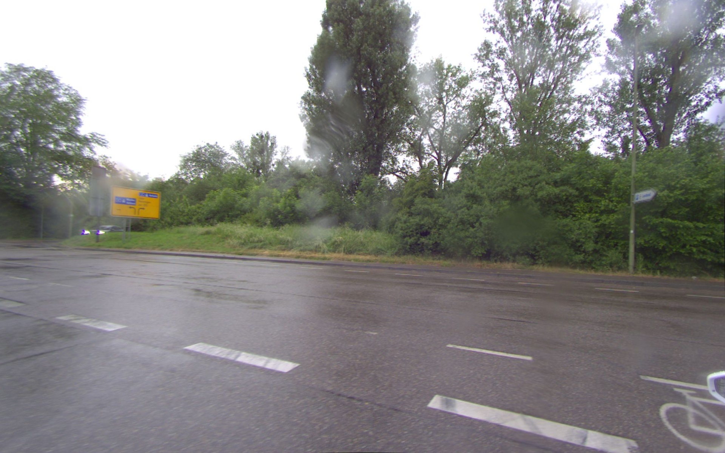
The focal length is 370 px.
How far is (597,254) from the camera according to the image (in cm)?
1398

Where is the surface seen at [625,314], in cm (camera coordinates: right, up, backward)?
(456, -143, -651)

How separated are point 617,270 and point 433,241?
6.71 m

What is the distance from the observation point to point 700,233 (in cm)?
1207

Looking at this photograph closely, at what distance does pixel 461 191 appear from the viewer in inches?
654

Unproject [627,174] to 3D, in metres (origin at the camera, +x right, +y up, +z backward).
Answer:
(9.25, 1.84, -13.13)

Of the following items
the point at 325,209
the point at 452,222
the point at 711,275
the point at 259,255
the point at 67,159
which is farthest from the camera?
the point at 67,159

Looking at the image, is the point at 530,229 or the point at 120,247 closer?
the point at 530,229

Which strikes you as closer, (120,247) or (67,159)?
(120,247)

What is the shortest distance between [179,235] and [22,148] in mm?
23155

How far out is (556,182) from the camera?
16.0m

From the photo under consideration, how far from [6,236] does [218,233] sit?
2429 cm

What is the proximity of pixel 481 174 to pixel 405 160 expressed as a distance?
2756 centimetres

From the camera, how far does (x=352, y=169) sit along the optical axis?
100ft

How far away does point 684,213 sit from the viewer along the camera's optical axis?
13.4m

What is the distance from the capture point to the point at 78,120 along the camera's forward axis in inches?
1570

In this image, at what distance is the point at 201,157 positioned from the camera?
54.5 m

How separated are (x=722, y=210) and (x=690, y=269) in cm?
219

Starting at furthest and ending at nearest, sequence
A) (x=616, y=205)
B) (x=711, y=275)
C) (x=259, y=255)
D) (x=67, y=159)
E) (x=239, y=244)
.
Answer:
(x=67, y=159) > (x=239, y=244) > (x=259, y=255) > (x=616, y=205) > (x=711, y=275)

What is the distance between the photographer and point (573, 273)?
1217 cm

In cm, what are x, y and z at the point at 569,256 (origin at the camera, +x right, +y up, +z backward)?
(760, -97, -1382)

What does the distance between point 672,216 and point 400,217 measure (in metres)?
10.2

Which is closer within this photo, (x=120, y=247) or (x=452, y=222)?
(x=452, y=222)
